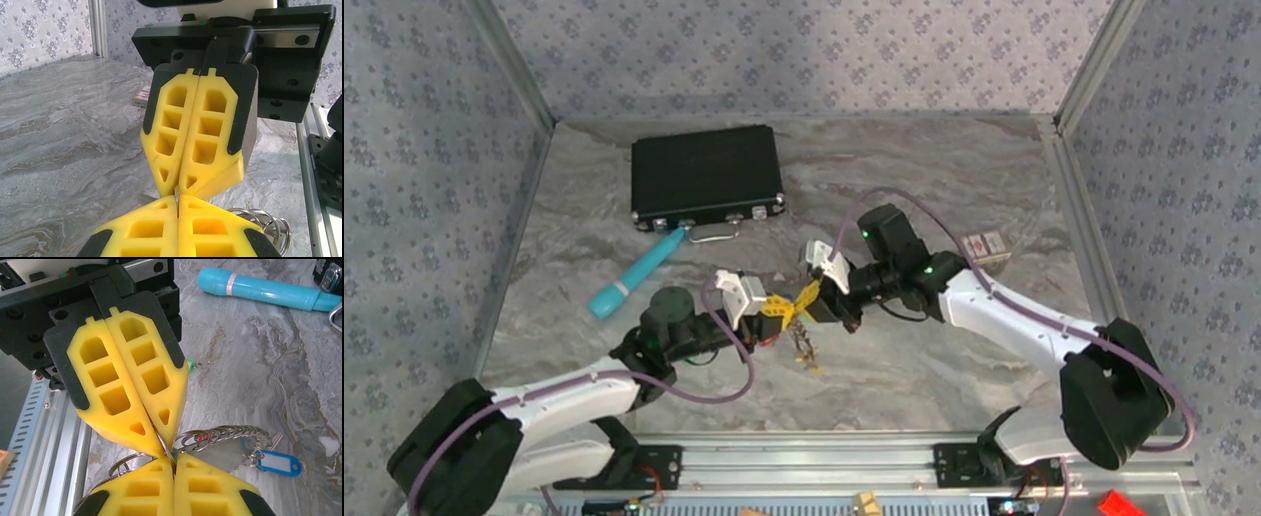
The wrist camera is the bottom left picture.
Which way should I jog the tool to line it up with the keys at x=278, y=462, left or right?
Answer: right
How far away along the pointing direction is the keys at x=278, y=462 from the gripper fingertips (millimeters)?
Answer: 93
